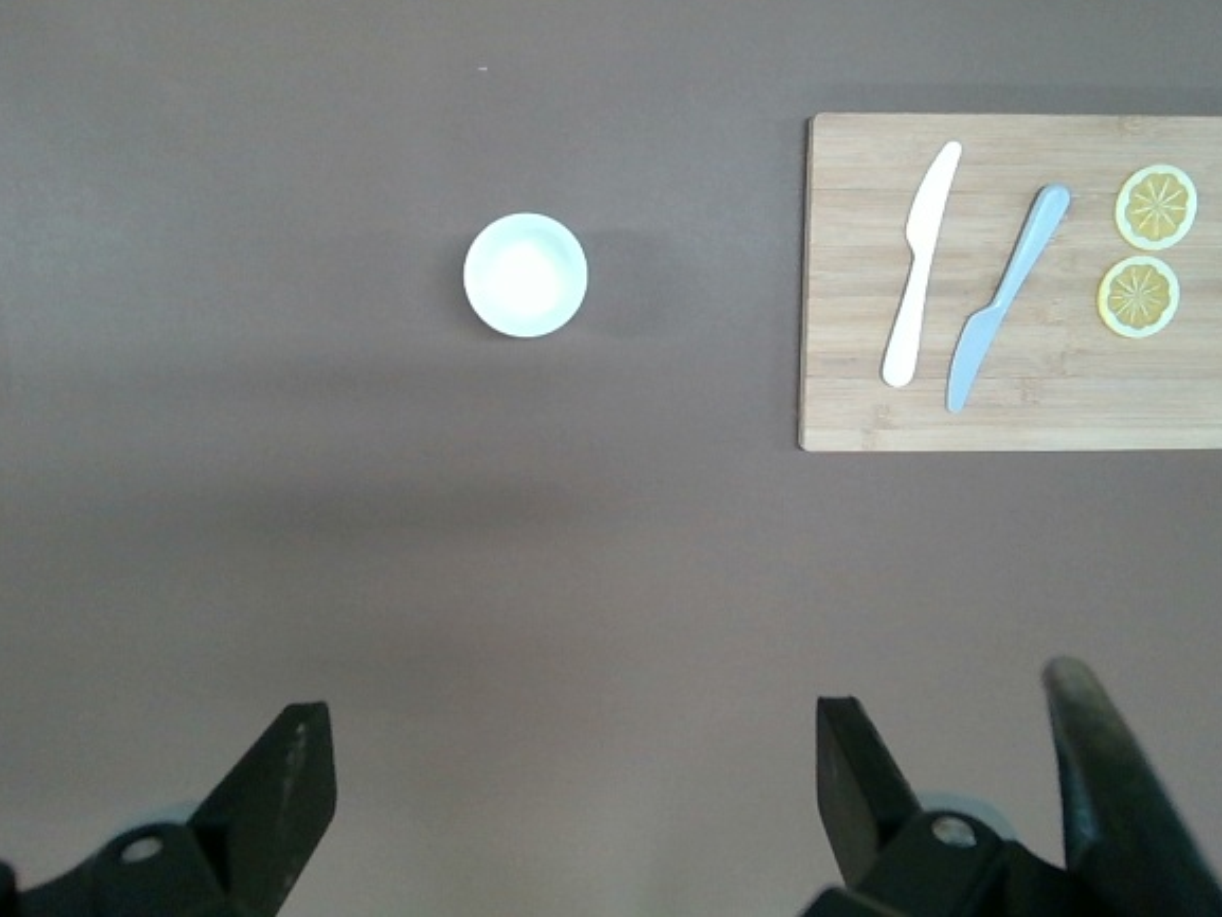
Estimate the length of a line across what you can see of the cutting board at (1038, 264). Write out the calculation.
True size ≈ 23.6 cm
Opposite edges: (1038, 117), (1038, 450)
Apparent size = 450 - 117 = 333 px
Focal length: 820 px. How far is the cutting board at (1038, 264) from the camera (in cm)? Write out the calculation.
Depth = focal length * true size / apparent size = 820 * 23.6 / 333 = 58.1 cm
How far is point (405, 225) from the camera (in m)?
0.58
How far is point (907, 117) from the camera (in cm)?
55.8
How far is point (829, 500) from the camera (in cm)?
61.3
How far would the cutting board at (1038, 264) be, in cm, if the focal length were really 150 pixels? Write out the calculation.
Depth = focal length * true size / apparent size = 150 * 23.6 / 333 = 10.6 cm
